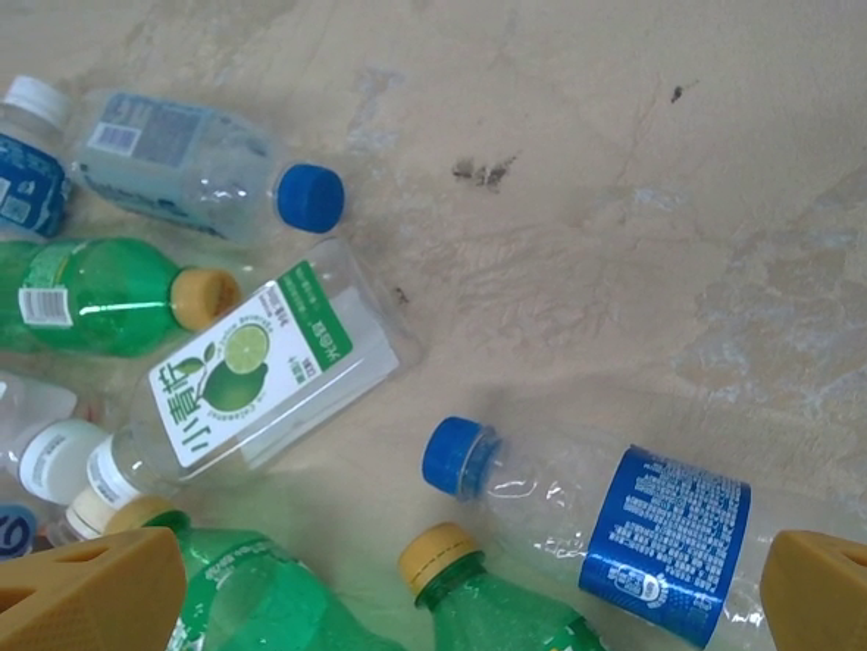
1. What's the sideways direction that gets the gripper clear of the white cap at [53, 462]?
right
2. From the blue-capped bottle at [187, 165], is the gripper toward the right or left edge of the image?
right
3. If the blue-capped bottle were slid to the white cap at [53, 462], which way would it move in the image, down or up?
down
4. After a forward step of 11 centimetres, would the gripper's fingertips sit short of the white cap at [53, 462]? Reply YES or NO.
YES
